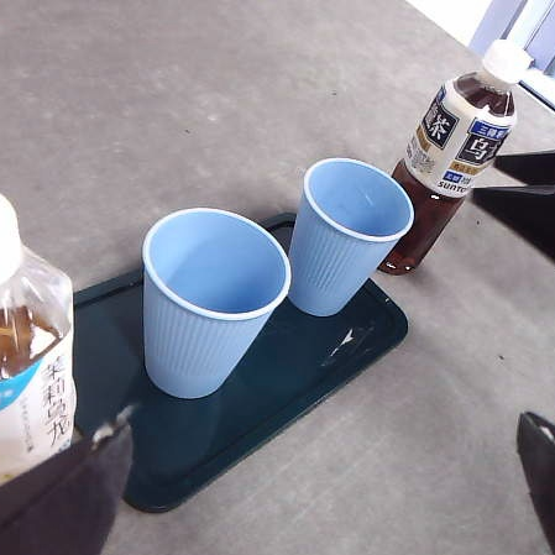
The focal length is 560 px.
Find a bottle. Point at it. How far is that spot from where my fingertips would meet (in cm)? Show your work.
Where the fingertips would meet: at (330, 432), depth ≈ 12.3 cm
Bottle: at (469, 120), depth ≈ 41.2 cm
Forward = object depth − fingertip depth = 41.2 − 12.3 = 28.9 cm
Right of the fingertips ≈ 10.4 cm
Down from the fingertips ≈ -15.9 cm
Total distance = √(forward² + right² + down²) = √(28.9² + 10.4² + (-15.9)²) = 34.6 cm
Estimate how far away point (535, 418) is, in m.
0.118
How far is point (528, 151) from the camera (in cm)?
79.7
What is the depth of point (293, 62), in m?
0.724
